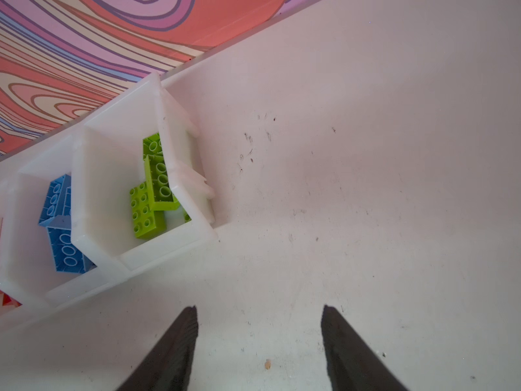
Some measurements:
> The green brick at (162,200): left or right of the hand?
left
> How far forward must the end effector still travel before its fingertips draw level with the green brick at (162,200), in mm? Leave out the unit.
173
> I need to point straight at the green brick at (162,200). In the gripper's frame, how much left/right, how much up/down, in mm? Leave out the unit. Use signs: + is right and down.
[-110, 38]
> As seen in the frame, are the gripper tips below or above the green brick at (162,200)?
below
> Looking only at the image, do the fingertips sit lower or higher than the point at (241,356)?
higher
